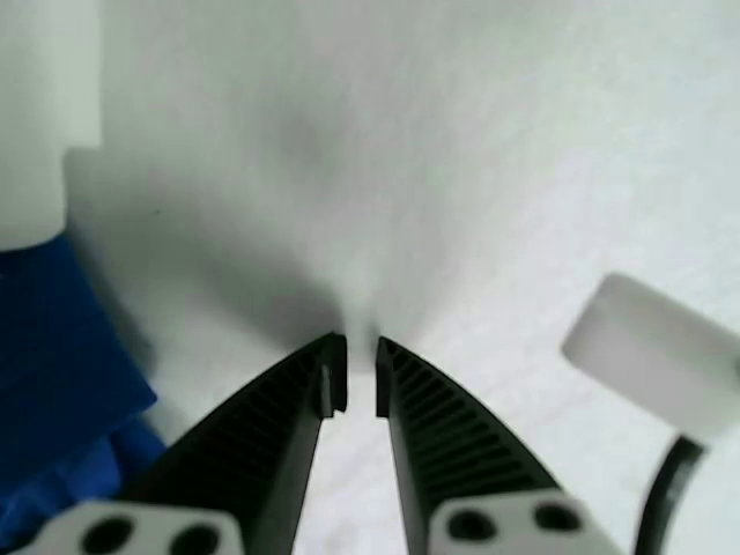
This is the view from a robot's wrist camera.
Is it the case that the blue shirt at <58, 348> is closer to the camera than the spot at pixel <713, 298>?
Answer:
Yes
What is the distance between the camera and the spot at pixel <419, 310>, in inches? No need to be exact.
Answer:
5 inches
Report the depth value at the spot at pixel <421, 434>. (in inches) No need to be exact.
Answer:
4 inches
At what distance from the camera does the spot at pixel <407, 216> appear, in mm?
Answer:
125 millimetres
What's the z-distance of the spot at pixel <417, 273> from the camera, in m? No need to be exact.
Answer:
0.13 metres
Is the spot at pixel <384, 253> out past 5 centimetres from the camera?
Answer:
Yes
